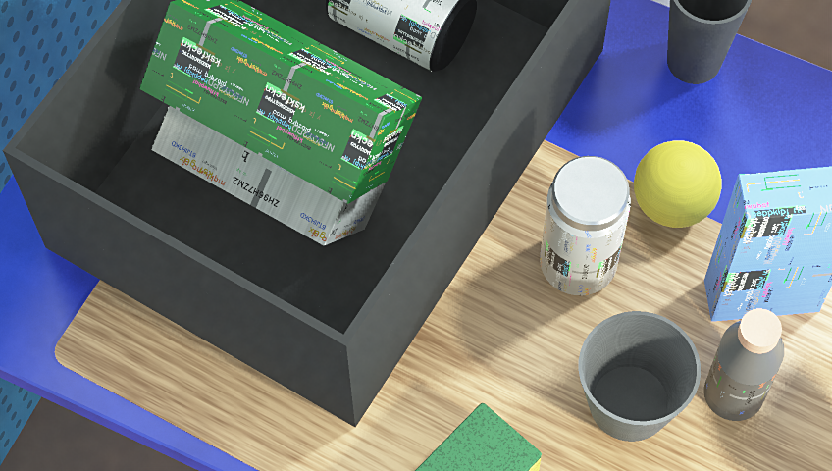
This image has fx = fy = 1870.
The spot at pixel (226, 84) appears at a camera distance of 1.41 meters.
The depth at the cup at (638, 374) is 1.48 meters.
The depth at the spot at pixel (662, 0) is 2.08 meters.
